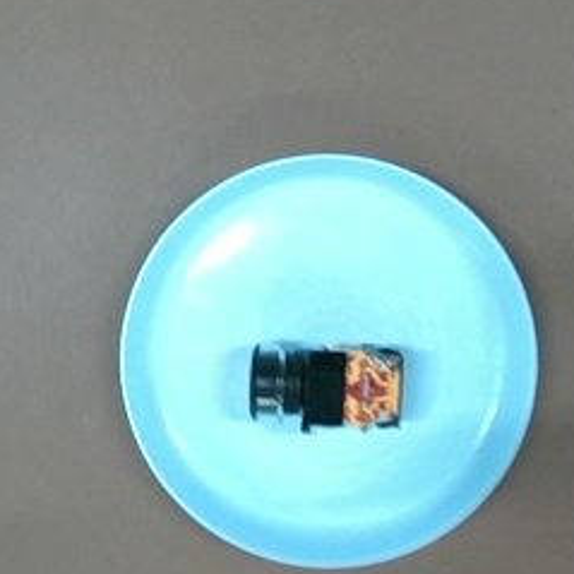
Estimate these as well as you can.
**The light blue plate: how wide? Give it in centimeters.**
18.6

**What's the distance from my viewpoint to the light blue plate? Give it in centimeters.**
42.0

